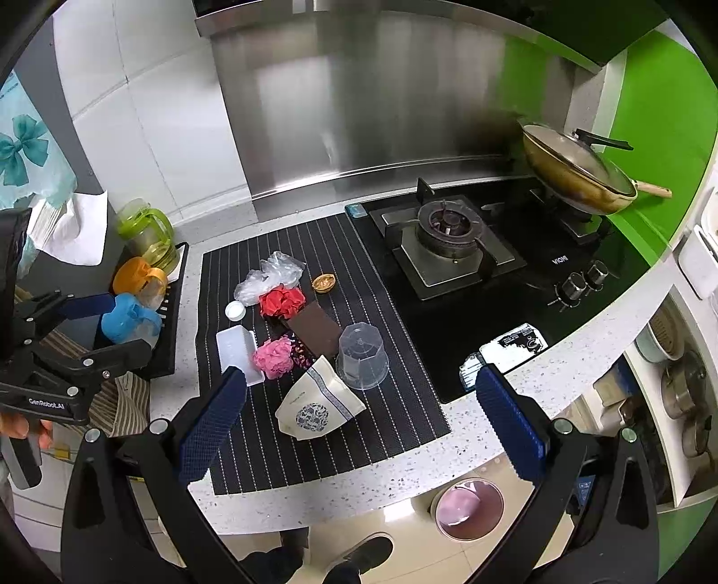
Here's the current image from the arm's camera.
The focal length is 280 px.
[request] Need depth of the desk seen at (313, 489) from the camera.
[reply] Approximately 9.9 in.
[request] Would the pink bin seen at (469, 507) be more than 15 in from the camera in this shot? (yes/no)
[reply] yes
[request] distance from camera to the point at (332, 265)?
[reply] Its depth is about 17.9 in.
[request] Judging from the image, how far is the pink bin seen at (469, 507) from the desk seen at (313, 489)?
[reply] Looks like 31.4 in.
